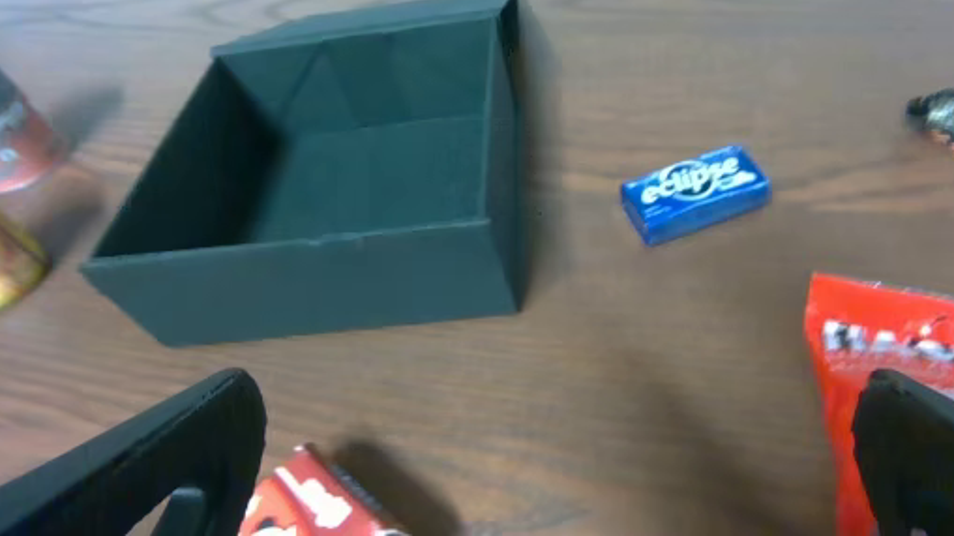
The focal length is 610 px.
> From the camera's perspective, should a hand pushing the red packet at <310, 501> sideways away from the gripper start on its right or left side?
right
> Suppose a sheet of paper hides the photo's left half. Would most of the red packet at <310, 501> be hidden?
yes
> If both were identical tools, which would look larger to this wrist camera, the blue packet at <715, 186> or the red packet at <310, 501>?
the red packet
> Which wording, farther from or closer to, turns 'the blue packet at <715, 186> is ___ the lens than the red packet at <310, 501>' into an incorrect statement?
closer to
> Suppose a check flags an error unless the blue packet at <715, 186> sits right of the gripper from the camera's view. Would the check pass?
yes
